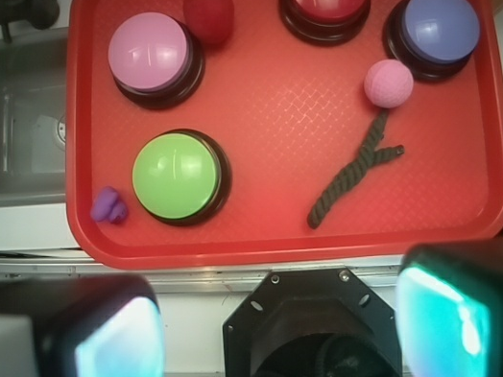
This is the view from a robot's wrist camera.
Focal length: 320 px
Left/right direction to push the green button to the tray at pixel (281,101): right.
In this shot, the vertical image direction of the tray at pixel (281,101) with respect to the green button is up.
